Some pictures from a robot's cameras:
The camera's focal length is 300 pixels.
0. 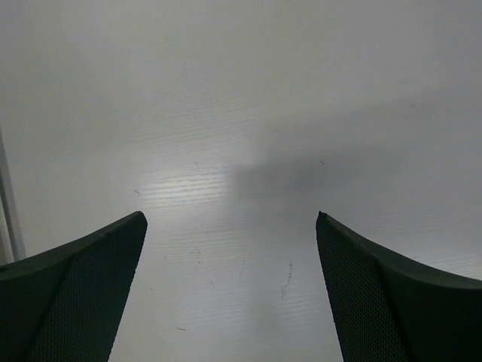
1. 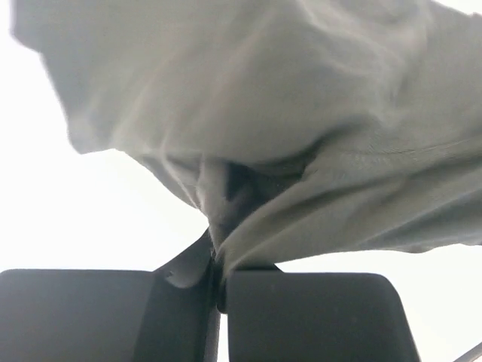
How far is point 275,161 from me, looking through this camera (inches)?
4.6 inches
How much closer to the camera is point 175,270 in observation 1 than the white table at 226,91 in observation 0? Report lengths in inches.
9.9 inches
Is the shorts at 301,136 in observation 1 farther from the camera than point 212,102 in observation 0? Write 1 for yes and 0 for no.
0
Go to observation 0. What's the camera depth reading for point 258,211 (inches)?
13.2 inches
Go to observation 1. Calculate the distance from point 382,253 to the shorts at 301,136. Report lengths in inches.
8.9 inches
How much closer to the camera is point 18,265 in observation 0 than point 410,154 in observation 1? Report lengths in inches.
1.5 inches
